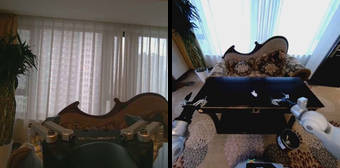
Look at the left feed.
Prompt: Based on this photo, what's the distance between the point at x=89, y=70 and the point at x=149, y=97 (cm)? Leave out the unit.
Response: 114.1

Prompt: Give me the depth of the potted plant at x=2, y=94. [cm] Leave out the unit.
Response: 175.4

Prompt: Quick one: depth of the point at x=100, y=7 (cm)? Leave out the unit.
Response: 200.7

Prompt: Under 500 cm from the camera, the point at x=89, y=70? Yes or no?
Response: yes

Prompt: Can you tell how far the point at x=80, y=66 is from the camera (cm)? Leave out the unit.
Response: 257.1

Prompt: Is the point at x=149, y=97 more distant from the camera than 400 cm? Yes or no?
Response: no

